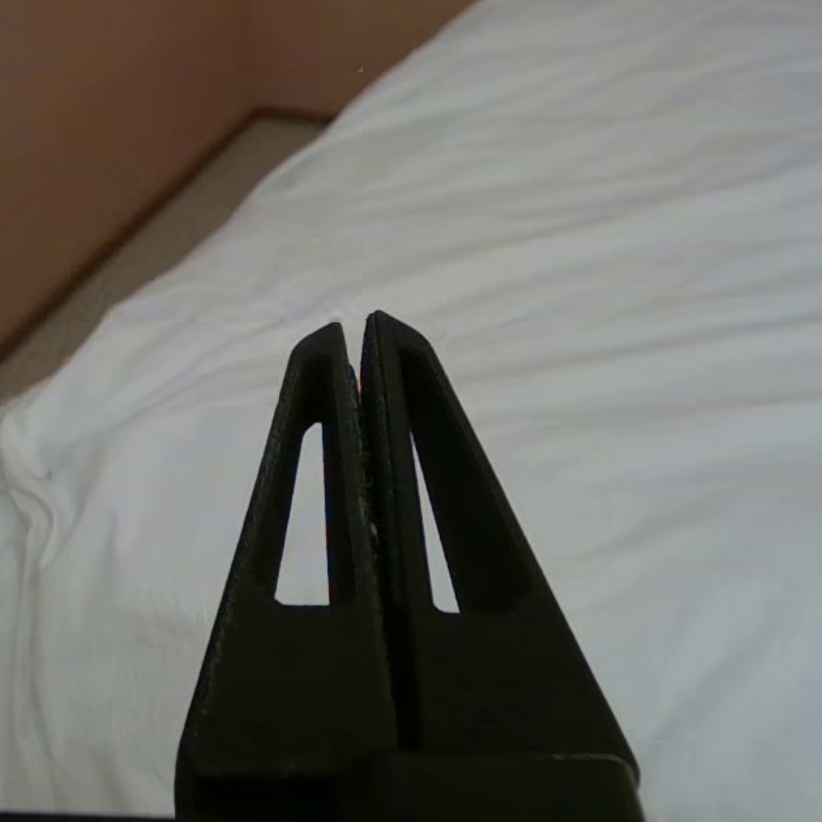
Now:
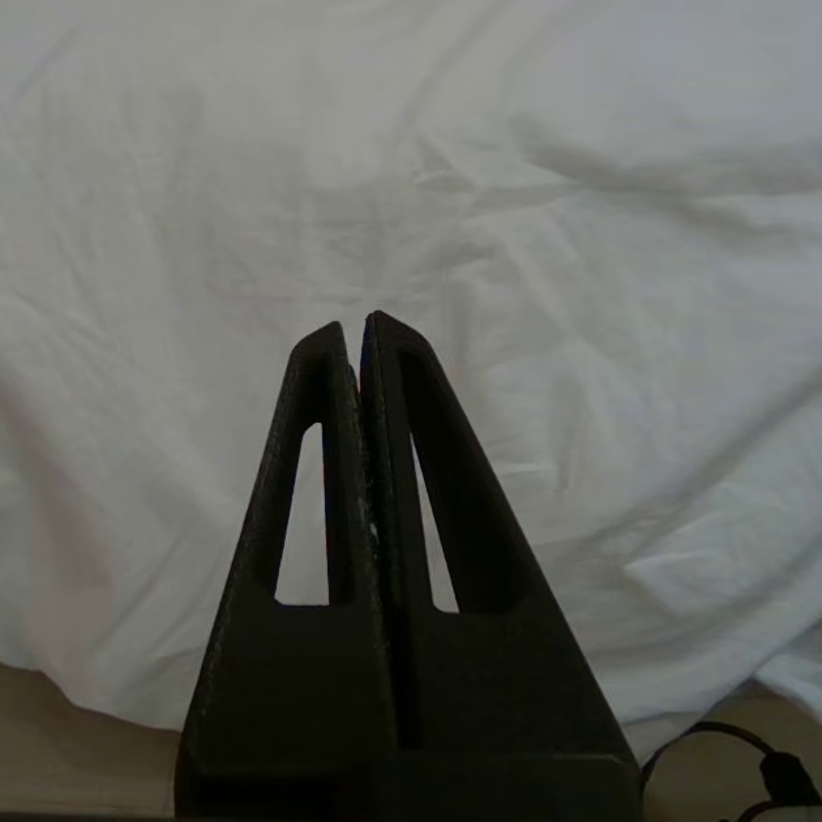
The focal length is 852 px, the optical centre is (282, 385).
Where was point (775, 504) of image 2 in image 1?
out of view
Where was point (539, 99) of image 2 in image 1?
[806, 802]
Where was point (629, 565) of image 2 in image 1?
out of view
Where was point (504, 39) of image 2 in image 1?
[771, 684]
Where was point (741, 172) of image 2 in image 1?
out of view
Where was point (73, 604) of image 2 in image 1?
out of view
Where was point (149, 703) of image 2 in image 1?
out of view
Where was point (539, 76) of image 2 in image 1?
[809, 765]
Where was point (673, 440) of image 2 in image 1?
out of view
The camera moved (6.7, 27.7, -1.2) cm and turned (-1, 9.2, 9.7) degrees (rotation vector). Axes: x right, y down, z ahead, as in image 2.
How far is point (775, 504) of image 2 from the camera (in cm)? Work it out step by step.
Match in image 1: out of view, so can't triangulate
Estimated depth: about 41.2 cm
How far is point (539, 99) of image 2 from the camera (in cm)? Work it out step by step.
Match in image 1: (806, 802)
Lens distortion: small
Without the rotation = (806, 802) rotated by (1, -9.2, -9.7) degrees = (684, 675)
Disparity in y = 675 - 99 = 576 px
Pixels from centre = 675 - 385 = 290 px
Depth = (focal length * move down - pixels from centre * move ahead) / disparity = (852 * 27.7 - 290 * (-1.2)) / 576 = (23600.4 - (-348)) / 576 = 23948.4 / 576 = 41.6 cm
